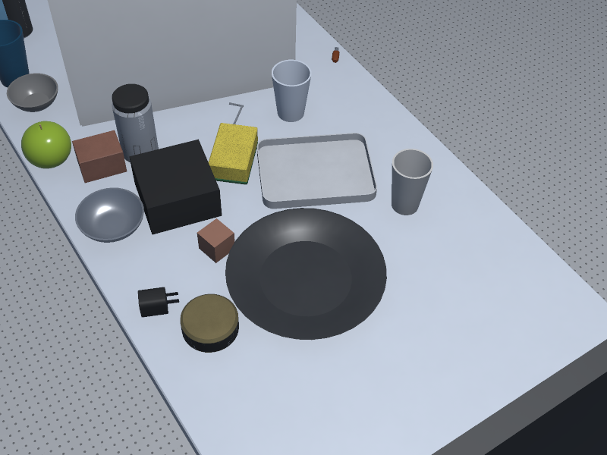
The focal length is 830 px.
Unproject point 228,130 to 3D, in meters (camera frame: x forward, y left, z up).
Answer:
(1.440, 0.130, 0.170)

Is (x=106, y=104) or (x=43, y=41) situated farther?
(x=43, y=41)

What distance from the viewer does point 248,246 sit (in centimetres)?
131.4

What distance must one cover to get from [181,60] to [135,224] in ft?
1.032

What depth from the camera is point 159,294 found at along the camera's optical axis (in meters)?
1.228

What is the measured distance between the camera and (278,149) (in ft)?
4.810

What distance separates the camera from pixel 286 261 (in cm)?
131.3

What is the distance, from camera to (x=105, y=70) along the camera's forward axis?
1.415m

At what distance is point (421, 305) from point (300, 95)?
440 millimetres

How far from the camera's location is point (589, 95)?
2583 millimetres

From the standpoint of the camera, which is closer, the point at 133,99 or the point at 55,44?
the point at 133,99

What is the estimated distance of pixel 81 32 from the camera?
1.342m

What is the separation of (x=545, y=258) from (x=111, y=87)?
79.1 centimetres

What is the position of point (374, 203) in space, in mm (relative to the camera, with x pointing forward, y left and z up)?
(1397, -120, 40)

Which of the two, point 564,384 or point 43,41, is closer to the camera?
point 564,384

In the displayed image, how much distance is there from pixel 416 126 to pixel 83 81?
0.595m

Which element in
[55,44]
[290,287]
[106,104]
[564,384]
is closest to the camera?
[564,384]

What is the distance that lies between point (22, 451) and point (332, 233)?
0.950 meters

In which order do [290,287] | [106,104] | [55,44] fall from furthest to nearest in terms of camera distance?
[55,44]
[106,104]
[290,287]

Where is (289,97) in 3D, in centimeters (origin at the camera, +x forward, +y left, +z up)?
(145.6, 2.5, 22.9)

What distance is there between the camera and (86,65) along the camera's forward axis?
139.4 centimetres

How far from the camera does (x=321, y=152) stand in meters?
1.463

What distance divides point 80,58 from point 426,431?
817 millimetres
